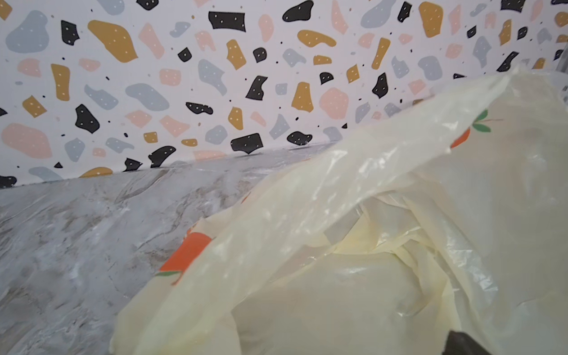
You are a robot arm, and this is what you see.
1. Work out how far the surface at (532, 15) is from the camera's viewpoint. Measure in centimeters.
about 53.8 centimeters
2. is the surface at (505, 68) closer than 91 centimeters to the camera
yes
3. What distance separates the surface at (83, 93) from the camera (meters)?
about 0.465 meters
